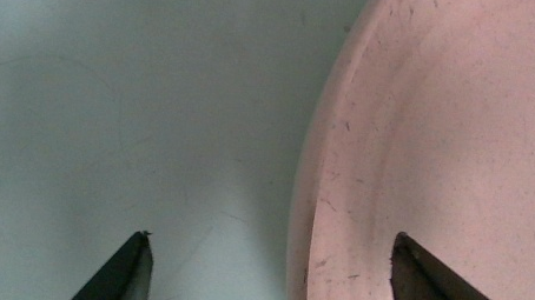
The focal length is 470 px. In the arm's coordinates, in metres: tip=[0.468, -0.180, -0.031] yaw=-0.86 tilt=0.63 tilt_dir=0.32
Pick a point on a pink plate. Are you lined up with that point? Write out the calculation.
Pink plate: at (453, 131)
Going straight down, the gripper lands at: (213, 216)
Gap right in the picture: about 0.071 m
Gap up in the picture: about 0.026 m
Picture right, in the arm's axes = (cos(yaw), sin(yaw)) = (cos(-0.86), sin(-0.86)) = (0.652, -0.758)
Picture up, in the arm's axes = (-sin(yaw), cos(yaw)) = (0.758, 0.652)
Move = gap right * picture right + gap up * picture up = 0.071 * (0.652, -0.758) + 0.026 * (0.758, 0.652) = (0.066, -0.037) m
Goal = tip + move = (0.468, -0.180) + (0.066, -0.037) = (0.534, -0.217) m
Length of the move = sqrt(0.066^2 + (-0.037)^2) = 0.076 m
Lined up (within 0.02 m)? 0.076 >= 0.02, so no
